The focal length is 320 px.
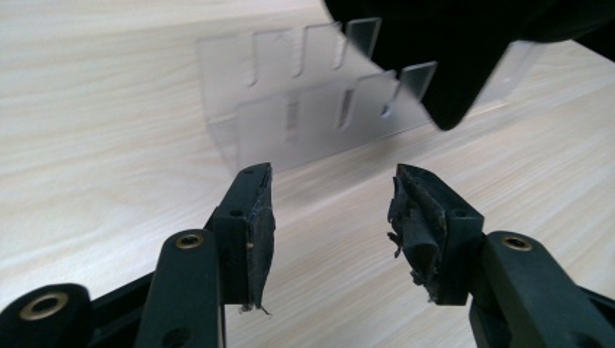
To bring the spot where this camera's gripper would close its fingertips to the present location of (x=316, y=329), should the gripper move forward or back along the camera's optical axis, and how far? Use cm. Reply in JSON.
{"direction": "forward", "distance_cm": 5.0}

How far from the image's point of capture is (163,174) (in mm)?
209

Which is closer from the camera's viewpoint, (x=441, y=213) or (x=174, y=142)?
(x=441, y=213)

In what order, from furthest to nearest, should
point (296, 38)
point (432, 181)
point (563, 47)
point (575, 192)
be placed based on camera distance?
point (563, 47), point (575, 192), point (296, 38), point (432, 181)

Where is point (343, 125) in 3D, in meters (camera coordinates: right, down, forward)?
(0.024, -0.034, 0.219)

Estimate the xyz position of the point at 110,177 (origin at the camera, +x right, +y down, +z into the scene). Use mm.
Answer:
(-127, 2, 201)

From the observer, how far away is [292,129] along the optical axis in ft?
0.64

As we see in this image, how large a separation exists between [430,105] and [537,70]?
10.77 inches

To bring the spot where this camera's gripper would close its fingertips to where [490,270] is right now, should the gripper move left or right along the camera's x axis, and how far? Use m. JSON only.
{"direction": "right", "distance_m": 0.029}

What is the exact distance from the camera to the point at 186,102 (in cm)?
25.7

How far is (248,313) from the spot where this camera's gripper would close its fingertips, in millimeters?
91

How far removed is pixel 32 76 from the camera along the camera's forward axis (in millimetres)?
249

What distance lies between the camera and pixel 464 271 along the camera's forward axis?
0.251 ft

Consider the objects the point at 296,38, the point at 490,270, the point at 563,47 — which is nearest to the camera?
the point at 490,270

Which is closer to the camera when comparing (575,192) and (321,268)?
(321,268)

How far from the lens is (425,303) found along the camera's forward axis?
180mm

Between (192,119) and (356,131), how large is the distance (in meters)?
0.13

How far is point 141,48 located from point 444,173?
0.29m

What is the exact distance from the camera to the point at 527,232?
0.738ft

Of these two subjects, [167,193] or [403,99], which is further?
[403,99]

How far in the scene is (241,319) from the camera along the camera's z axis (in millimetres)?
161

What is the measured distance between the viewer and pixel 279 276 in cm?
17.8

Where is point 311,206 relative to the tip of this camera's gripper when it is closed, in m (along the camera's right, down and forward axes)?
(-0.007, 0.014, 0.098)

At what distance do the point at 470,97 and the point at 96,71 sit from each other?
29.0 centimetres

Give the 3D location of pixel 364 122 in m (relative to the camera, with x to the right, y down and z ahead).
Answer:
(0.042, -0.038, 0.231)

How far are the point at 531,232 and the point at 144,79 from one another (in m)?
0.33

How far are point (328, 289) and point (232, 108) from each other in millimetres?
147
